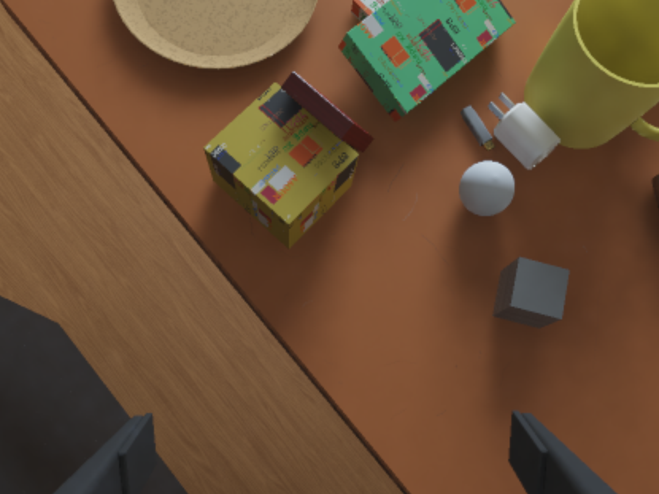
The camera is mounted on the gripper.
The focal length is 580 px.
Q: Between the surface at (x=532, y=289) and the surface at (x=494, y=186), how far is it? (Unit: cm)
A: 8.3
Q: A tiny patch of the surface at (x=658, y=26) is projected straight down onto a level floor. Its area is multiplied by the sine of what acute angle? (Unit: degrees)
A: 1
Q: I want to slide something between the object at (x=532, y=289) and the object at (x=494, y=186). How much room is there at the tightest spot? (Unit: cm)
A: 4.2
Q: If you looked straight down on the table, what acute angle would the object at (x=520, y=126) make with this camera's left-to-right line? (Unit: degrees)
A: 49
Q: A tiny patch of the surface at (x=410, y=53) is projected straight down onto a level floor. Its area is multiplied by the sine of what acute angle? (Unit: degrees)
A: 74
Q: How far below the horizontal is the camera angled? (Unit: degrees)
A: 72
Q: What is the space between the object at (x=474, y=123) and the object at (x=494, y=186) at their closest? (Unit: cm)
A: 2.5
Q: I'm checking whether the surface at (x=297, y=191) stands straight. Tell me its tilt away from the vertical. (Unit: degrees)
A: 90
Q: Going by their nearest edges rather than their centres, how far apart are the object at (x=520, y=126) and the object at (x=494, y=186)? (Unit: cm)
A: 2.6
